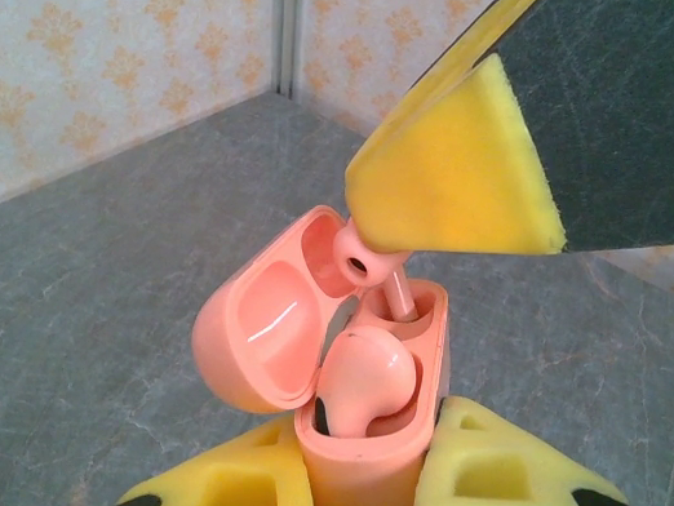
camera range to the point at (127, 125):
68 centimeters.
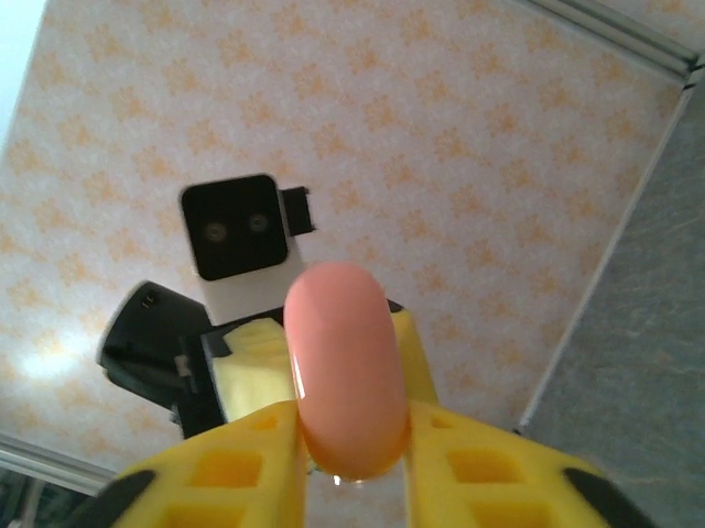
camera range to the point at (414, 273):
73 centimeters.
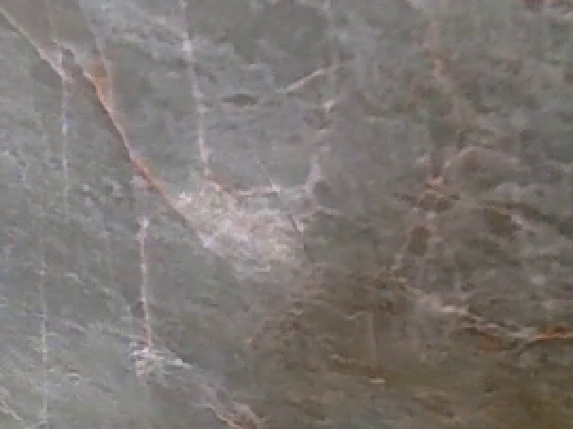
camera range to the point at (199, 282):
9 centimeters.
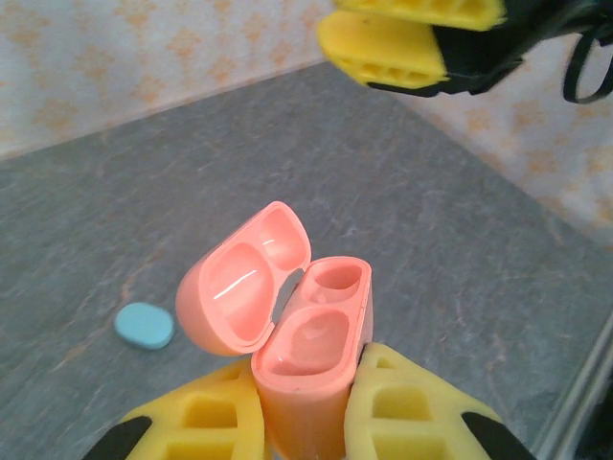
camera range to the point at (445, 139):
75 centimeters.
